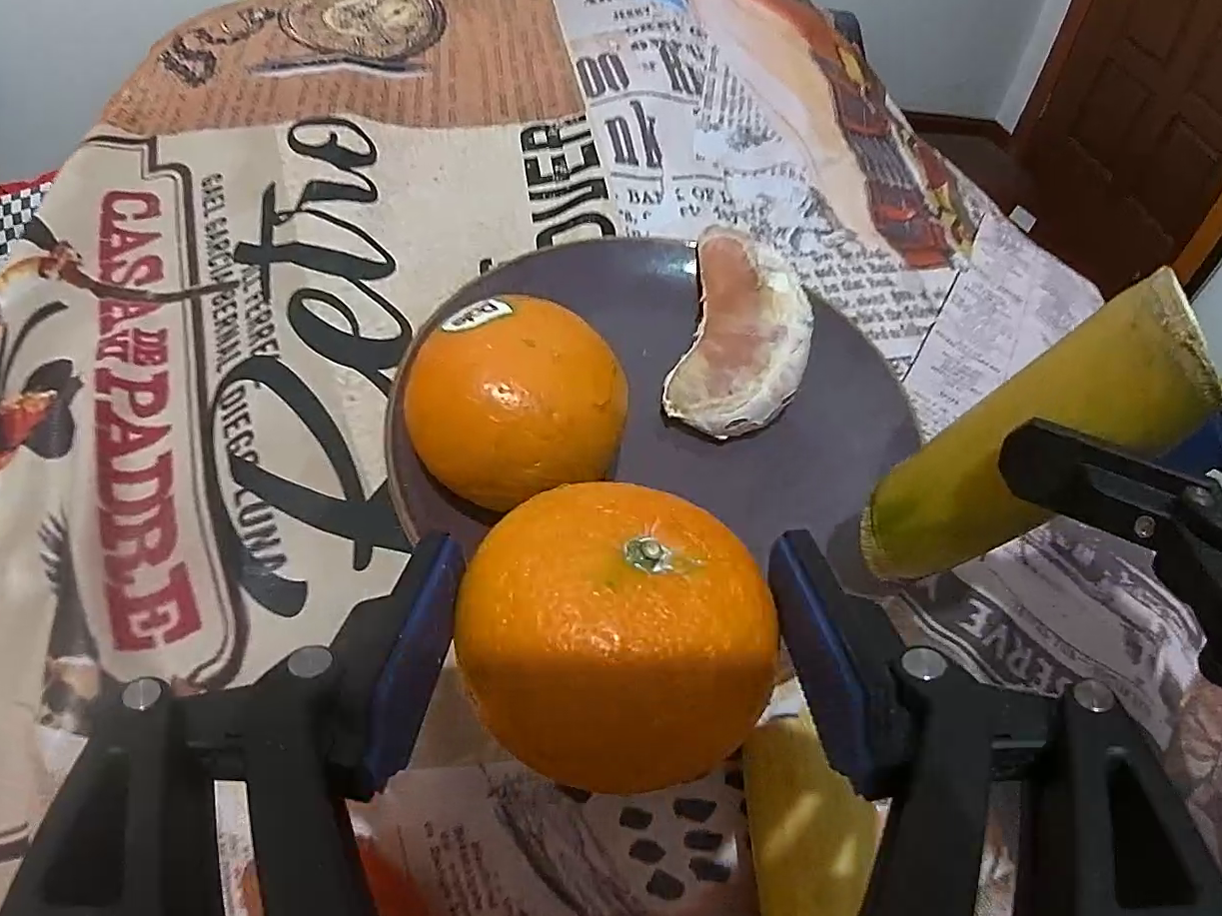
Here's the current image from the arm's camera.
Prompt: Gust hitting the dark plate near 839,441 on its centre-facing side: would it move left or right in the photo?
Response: right

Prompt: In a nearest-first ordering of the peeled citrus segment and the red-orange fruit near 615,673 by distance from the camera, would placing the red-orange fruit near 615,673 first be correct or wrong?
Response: correct

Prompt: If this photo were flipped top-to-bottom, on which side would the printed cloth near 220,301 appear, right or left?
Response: left

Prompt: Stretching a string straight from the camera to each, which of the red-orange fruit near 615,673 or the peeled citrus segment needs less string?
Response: the red-orange fruit

